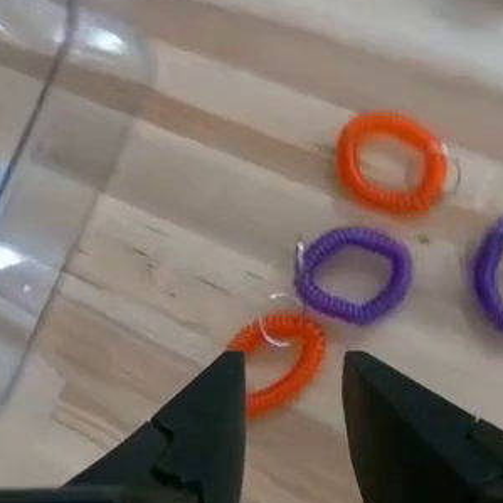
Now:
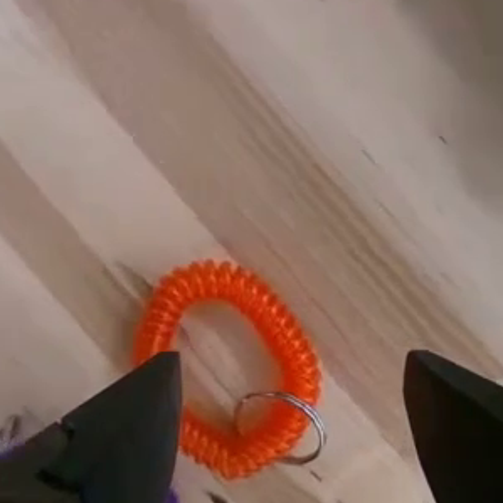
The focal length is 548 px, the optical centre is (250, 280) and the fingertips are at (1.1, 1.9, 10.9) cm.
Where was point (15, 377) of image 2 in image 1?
[286, 225]
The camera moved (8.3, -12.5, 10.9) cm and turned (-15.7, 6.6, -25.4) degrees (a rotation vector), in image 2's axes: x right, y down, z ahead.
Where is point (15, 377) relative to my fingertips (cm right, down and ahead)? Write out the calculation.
In image 1: (286, 225)
Lens distortion: small
Without the rotation = (286, 225) rotated by (15.7, -6.6, 25.4) degrees = (280, 79)
Parallax in y = 79 − 377 = -298 px
Pixels from centre = 79 − 280 = -201 px
Depth = (focal length × move down − pixels from centre × move ahead) / parallax = (548 × (-12.5) − (-201) × 10.9) / (-298) = (-6850 − (-2190.9)) / (-298) = -4659.1 / (-298) = 15.6 cm
Right of the camera = (x − centre x) × depth / focal length = (15 − 250) × 15.6 / 548 = -6.7 cm
Down from the camera = (y − centre y) × depth / focal length = (377 − 280) × 15.6 / 548 = 2.8 cm
Offset = (right, down, depth) − fingertips = (-6.7, 2.8, 15.6) − (1.1, 1.9, 10.9) = (-7.8, 0.9, 4.7) cm
Would the fingertips close on that exact spot? no
